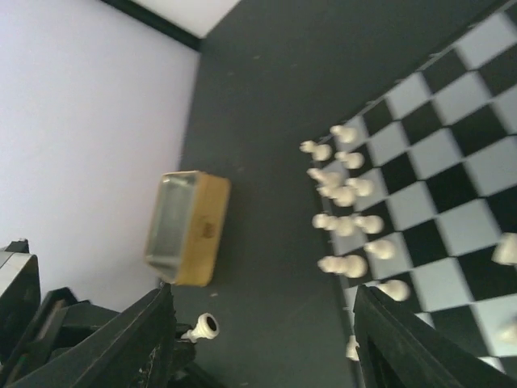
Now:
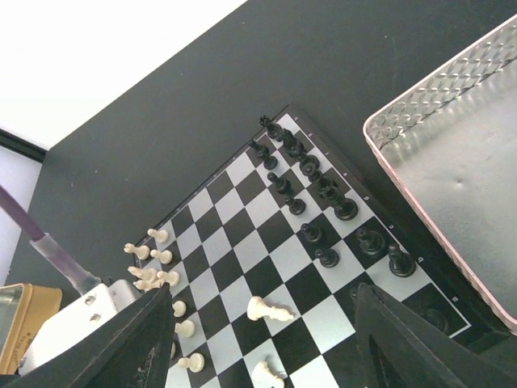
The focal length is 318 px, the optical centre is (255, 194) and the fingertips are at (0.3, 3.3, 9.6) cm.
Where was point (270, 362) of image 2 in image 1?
out of view
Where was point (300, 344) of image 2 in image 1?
out of view
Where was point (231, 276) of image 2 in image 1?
[460, 195]
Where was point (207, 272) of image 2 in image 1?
[418, 186]
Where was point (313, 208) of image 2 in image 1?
out of view
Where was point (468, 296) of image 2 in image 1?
out of view
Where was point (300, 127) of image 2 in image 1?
out of view
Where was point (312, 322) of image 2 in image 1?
out of view
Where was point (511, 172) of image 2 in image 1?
out of view
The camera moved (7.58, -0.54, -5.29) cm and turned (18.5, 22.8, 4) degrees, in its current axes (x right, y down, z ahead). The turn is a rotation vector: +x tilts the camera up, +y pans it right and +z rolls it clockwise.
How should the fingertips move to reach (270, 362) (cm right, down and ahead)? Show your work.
In image 1: out of view, so can't triangulate
Estimated depth ≈ 25.3 cm
Right of the camera = (x - centre x) * depth / focal length = (270 - 255) * 25.3 / 318 = 1.2 cm
Down from the camera = (y - centre y) * depth / focal length = (362 - 194) * 25.3 / 318 = 13.4 cm
From the fingertips = (right, down, depth) - fingertips = (1.2, 13.4, 25.3) - (0.3, 3.3, 9.6) = (0.9, 10.1, 15.7) cm
Would closing now pinch that exact spot? no
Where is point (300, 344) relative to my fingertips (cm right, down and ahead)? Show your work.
In image 1: out of view, so can't triangulate
Estimated depth ≈ 24.5 cm
Right of the camera = (x - centre x) * depth / focal length = (300 - 255) * 24.5 / 318 = 3.5 cm
Down from the camera = (y - centre y) * depth / focal length = (344 - 194) * 24.5 / 318 = 11.6 cm
From the fingertips = (right, down, depth) - fingertips = (3.5, 11.6, 24.5) - (0.3, 3.3, 9.6) = (3.2, 8.3, 14.9) cm
Would closing now pinch that exact spot? no
